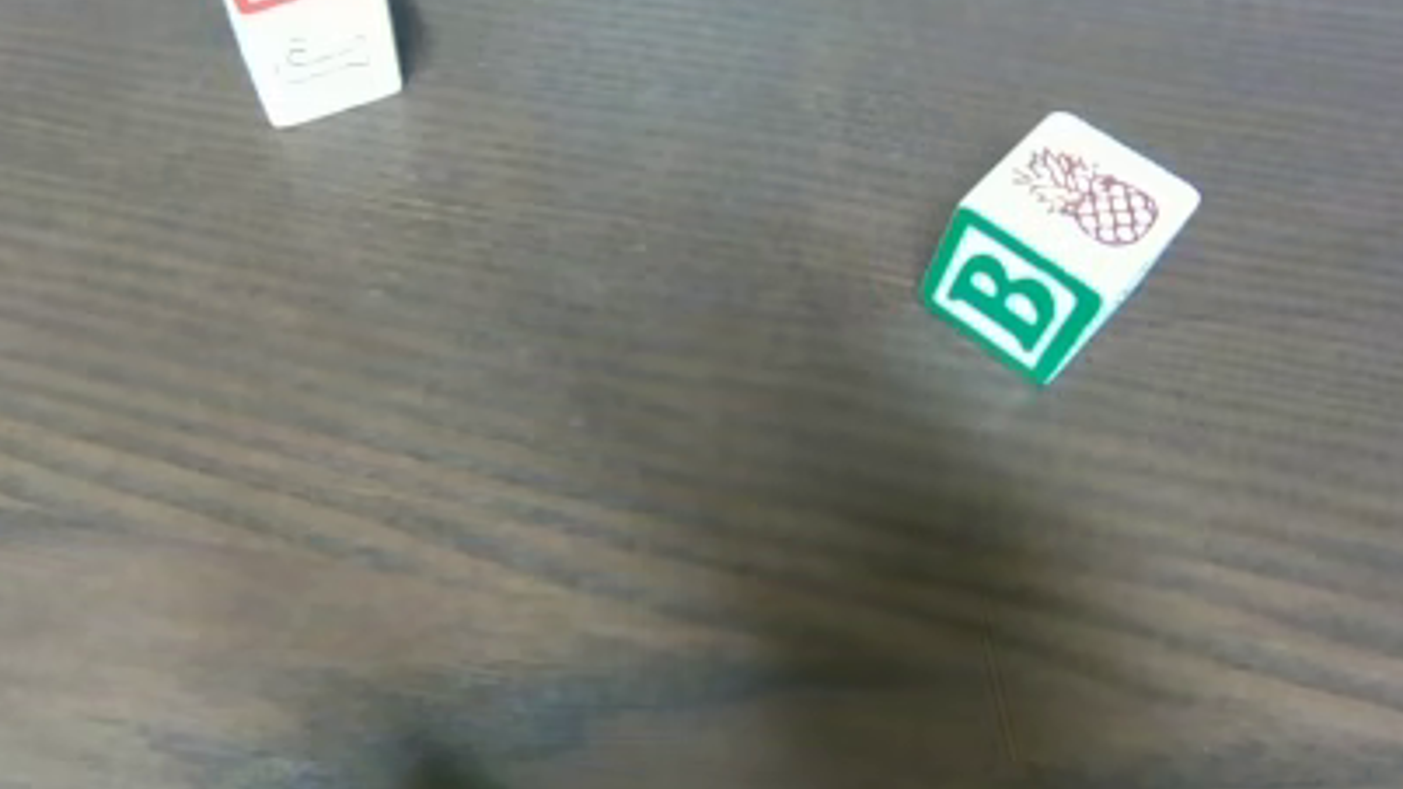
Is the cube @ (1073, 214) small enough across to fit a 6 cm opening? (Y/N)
Y.
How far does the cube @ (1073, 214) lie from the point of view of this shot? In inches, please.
7.6
